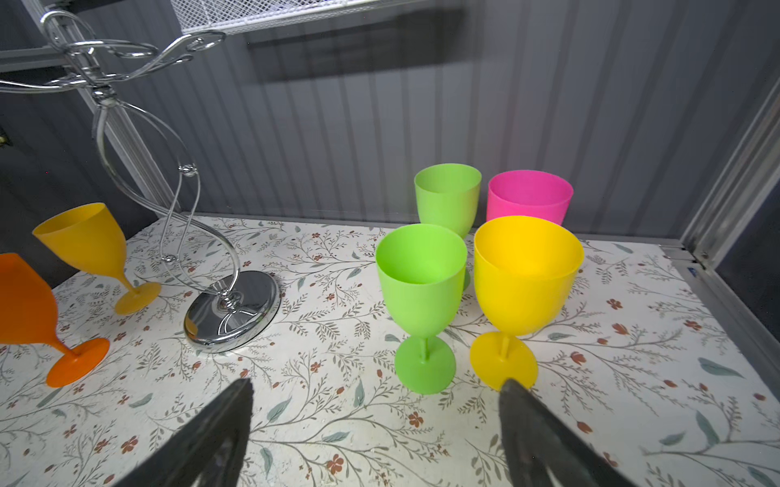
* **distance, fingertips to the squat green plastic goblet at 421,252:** 0.21m
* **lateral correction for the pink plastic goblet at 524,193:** Right
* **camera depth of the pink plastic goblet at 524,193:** 0.35m
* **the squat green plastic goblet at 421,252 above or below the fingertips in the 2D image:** Above
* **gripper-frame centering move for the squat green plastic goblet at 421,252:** 0.05m to the right, 0.06m down
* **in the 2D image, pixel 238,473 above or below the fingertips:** Below
